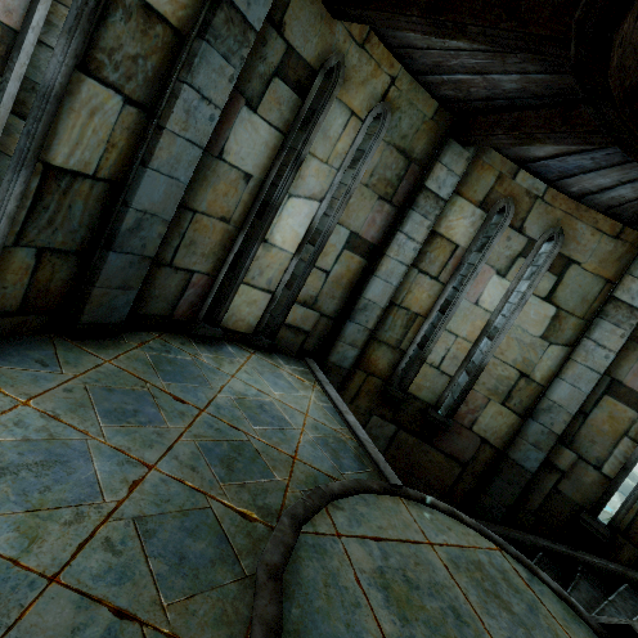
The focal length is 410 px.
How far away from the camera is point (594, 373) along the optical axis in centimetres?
599

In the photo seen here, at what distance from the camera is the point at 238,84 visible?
12.8 ft

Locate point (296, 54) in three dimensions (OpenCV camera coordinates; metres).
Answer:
(-0.22, -2.72, 4.19)

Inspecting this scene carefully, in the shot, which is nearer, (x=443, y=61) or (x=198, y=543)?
(x=198, y=543)

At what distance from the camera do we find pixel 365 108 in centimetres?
507

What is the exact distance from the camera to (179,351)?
4.65 metres

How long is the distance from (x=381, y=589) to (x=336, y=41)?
514 cm

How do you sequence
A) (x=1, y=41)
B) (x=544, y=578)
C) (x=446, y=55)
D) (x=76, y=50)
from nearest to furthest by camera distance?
(x=1, y=41) → (x=76, y=50) → (x=544, y=578) → (x=446, y=55)

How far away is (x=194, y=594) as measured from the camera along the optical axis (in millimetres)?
2216

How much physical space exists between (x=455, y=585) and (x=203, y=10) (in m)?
4.92

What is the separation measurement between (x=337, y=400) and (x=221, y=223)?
2620 mm

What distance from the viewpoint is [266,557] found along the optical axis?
2612 mm

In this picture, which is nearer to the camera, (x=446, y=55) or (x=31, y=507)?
(x=31, y=507)

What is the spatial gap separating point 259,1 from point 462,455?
6713 millimetres

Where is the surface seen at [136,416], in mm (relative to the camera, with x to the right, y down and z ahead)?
(-1394, 748, 3304)

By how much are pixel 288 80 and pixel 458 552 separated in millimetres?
4913

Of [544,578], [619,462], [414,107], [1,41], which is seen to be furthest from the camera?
[619,462]

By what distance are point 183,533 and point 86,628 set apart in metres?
0.69

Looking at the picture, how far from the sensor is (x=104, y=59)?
2.84 metres

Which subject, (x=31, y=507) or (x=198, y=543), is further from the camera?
(x=198, y=543)

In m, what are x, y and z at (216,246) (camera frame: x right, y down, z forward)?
(-1.15, -0.83, 4.78)

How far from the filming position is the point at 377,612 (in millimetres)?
2656

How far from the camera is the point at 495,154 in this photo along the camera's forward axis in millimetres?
5953
